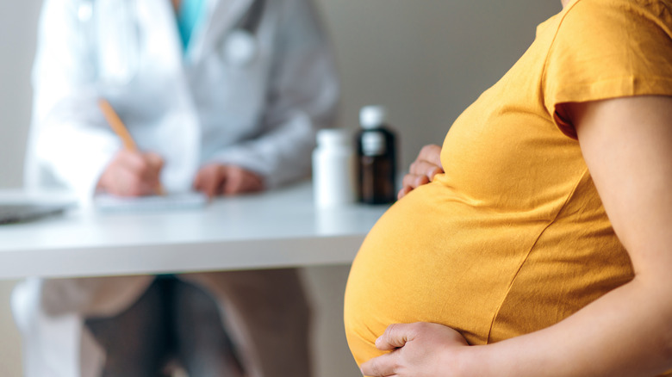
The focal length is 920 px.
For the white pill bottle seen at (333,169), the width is 51 mm.
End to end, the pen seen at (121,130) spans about 159 mm.
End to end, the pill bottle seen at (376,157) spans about 121 mm.
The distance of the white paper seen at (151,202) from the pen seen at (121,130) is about 171 mm.
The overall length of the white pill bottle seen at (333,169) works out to 98 mm.
